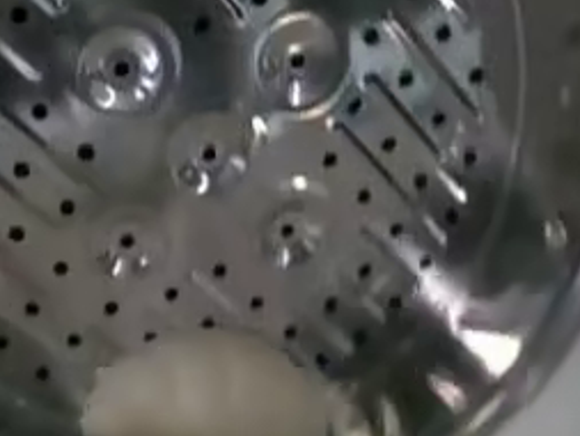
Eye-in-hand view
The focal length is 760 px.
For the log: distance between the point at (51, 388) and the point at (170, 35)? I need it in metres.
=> 0.167 m
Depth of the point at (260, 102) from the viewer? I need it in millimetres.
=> 323 mm
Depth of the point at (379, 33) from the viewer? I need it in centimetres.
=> 32.7 cm
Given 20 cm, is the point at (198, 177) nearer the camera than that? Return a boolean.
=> false
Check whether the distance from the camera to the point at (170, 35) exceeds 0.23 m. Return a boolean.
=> true
